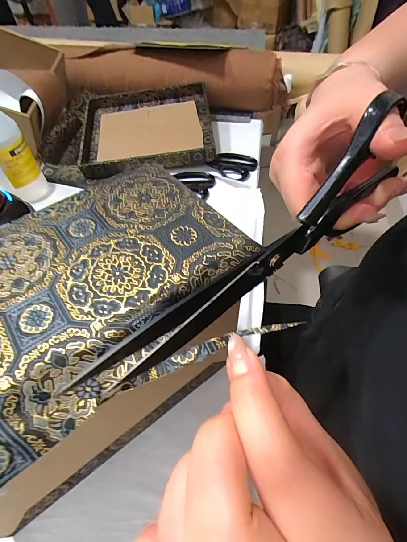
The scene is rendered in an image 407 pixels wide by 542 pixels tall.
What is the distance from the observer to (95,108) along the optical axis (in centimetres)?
67.4

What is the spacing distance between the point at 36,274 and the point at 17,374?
0.060m

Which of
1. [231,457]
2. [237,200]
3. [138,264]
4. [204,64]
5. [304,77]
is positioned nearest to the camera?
[231,457]

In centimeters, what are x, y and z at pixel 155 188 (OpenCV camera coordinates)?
(-3.5, -6.1, 22.3)

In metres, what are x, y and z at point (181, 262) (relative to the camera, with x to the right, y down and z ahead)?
(-0.013, -0.005, 0.179)

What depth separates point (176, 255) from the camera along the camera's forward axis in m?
0.182

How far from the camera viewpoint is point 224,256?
0.182 metres

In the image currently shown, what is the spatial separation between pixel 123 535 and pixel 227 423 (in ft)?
0.783

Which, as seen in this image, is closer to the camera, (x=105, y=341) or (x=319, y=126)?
(x=105, y=341)

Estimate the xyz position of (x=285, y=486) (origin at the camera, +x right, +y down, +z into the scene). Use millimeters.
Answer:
(26, 68, 95)

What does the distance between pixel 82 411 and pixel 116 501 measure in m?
0.195

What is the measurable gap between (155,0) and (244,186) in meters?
1.861

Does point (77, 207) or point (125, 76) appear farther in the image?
point (125, 76)

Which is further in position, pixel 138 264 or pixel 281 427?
pixel 138 264

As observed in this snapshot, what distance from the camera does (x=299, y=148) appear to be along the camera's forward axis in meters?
0.206

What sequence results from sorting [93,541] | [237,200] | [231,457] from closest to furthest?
[231,457], [93,541], [237,200]

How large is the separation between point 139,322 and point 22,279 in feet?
0.255

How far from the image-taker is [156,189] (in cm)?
22.2

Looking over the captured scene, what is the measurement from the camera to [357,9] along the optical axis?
4.977 feet

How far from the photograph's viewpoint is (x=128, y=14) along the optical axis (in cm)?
193.4

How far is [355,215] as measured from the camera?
0.193 m

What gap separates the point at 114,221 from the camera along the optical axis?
20.2cm

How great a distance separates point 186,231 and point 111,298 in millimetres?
64
